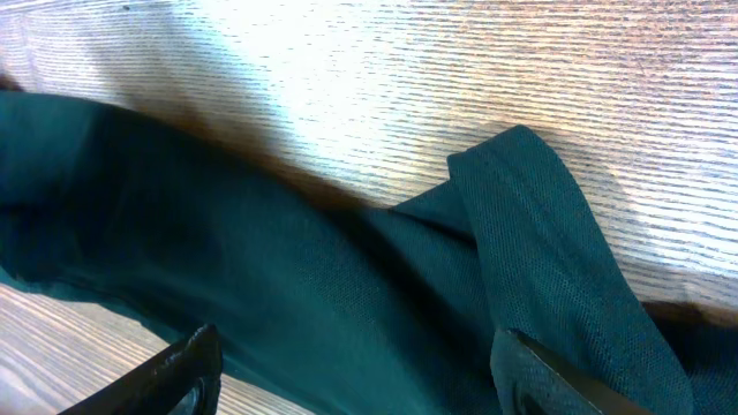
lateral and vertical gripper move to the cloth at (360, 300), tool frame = left: 0.2 centimeters / down: 2.9 centimeters
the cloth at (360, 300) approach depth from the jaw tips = 5.3 centimeters
